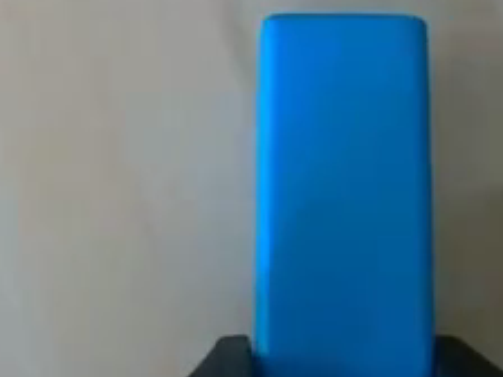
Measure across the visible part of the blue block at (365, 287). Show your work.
True span ≈ 2.2 cm
Edge pixels: (257, 287), (432, 287)
Span in the image = 432 − 257 = 175 px
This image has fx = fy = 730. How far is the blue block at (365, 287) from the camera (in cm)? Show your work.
Distance = focal length × true span / span in the image = 730 × 2.2 / 175 = 9.2 cm
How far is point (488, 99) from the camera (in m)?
0.118
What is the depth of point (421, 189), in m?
0.095
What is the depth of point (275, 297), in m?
0.093
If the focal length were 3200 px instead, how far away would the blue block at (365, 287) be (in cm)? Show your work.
Distance = focal length × true span / span in the image = 3200 × 2.2 / 175 = 40.2 cm
